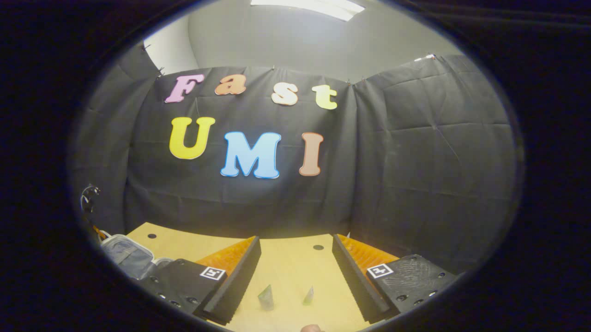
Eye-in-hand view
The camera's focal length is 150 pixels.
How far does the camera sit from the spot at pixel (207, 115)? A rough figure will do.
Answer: 83 cm.
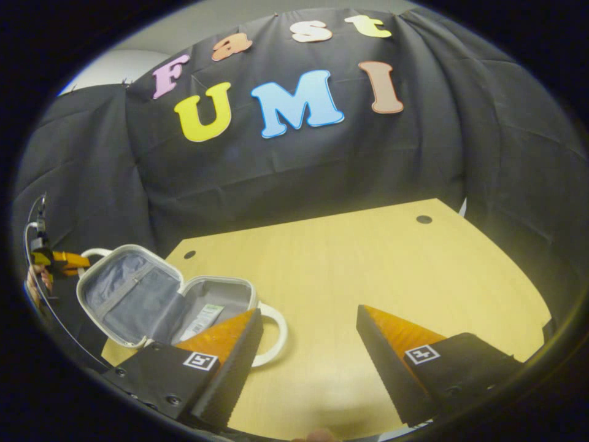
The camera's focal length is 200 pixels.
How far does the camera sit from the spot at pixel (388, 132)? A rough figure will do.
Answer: 70 cm.
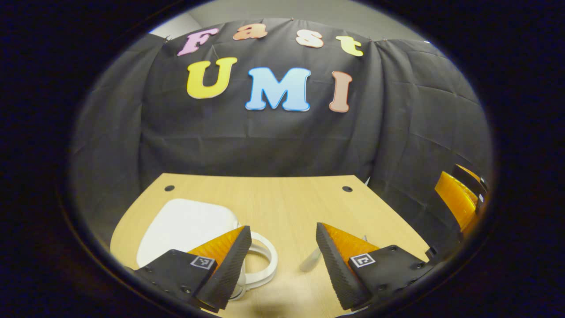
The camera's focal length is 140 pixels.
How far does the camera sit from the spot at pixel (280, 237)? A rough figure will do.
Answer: 41 cm.
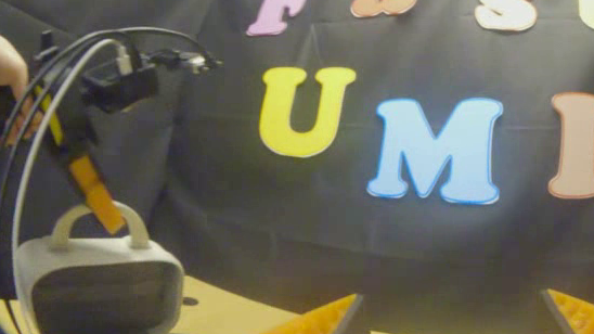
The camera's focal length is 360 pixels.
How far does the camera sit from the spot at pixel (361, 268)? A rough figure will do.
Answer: 94 cm.
